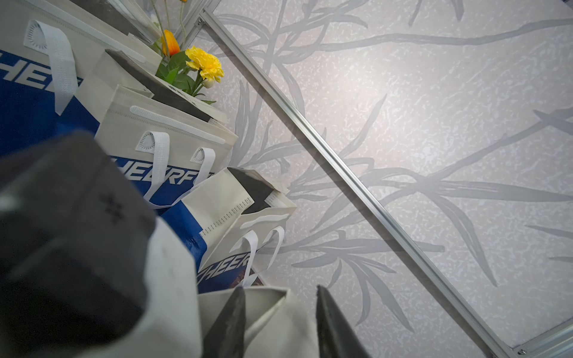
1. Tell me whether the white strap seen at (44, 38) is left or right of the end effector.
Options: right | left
left
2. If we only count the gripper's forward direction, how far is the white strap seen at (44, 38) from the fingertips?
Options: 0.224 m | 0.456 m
0.224 m
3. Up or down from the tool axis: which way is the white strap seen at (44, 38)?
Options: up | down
up
